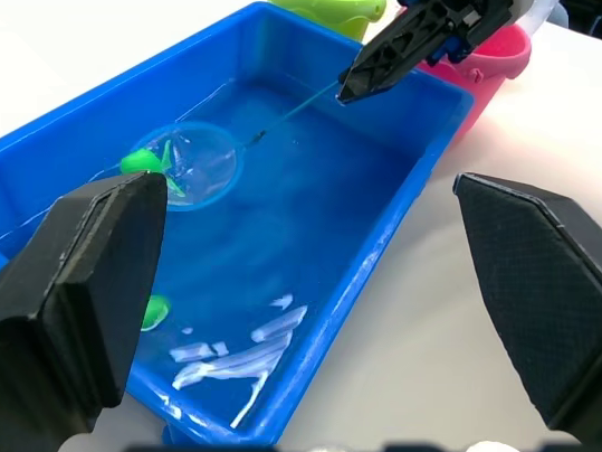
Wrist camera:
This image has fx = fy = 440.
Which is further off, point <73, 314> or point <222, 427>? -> Point <222, 427>
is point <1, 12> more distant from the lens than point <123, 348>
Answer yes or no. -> Yes
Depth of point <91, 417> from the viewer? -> 6.6cm
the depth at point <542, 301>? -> 7.0cm
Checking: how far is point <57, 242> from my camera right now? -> 6.1cm
